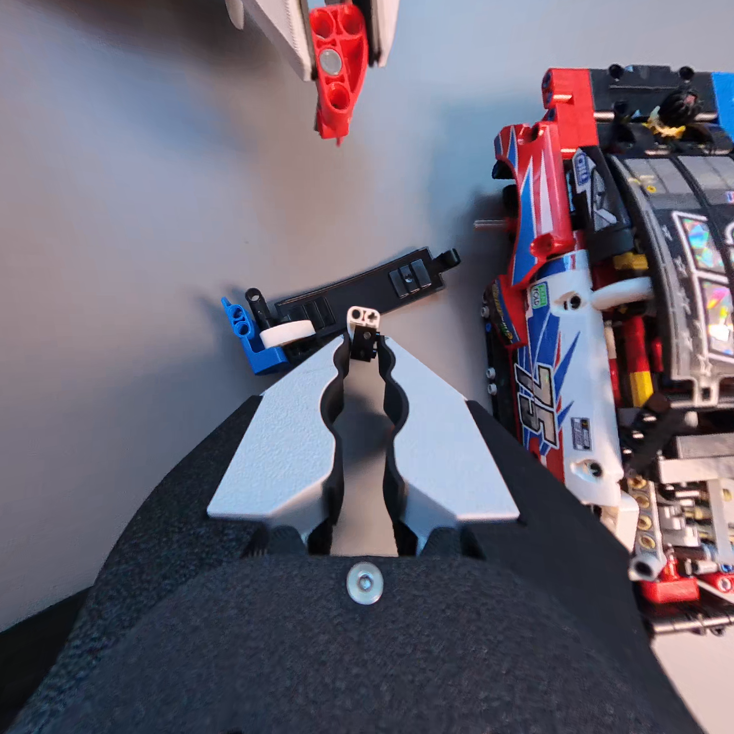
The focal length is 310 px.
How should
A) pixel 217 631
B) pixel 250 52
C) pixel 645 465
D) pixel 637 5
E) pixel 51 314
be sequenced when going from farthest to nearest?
1. pixel 637 5
2. pixel 250 52
3. pixel 51 314
4. pixel 645 465
5. pixel 217 631

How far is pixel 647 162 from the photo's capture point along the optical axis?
11.1 cm

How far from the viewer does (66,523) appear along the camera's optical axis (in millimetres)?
142

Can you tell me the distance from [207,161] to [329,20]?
0.113 m

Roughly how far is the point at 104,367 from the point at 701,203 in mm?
251

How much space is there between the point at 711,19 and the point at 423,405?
1.052 feet

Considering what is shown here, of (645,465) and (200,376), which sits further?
(200,376)

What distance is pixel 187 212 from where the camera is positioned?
16.0cm

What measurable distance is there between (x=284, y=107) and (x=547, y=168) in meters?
0.141

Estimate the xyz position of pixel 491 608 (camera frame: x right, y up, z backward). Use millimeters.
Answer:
(19, -37, -47)

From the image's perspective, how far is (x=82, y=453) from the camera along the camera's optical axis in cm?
14.5

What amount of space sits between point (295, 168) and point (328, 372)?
12.7 centimetres

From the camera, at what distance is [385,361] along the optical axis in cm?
12.3

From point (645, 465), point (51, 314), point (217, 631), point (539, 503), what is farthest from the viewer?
point (51, 314)

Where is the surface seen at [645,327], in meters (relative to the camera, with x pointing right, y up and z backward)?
(0.132, 0.019, -0.146)

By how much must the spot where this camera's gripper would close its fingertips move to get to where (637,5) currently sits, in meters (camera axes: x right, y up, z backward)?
(0.168, 0.209, -0.038)

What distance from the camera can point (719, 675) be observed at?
15.5 centimetres

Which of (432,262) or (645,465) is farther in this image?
(432,262)

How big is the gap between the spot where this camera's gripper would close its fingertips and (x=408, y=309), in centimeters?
2.9

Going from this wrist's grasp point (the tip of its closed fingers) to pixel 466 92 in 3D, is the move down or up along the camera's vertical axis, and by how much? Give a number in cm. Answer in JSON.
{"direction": "up", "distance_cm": 14.4}

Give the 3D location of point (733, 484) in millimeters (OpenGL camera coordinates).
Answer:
(151, -48, -127)

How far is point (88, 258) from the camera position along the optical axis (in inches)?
6.06

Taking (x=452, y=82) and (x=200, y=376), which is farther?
(x=452, y=82)

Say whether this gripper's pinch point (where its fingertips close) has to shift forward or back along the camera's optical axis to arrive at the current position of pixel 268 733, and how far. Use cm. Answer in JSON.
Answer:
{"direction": "back", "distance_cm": 11.6}

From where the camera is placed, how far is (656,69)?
0.131 metres

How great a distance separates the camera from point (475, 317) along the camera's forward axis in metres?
0.166

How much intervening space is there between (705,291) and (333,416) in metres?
0.125
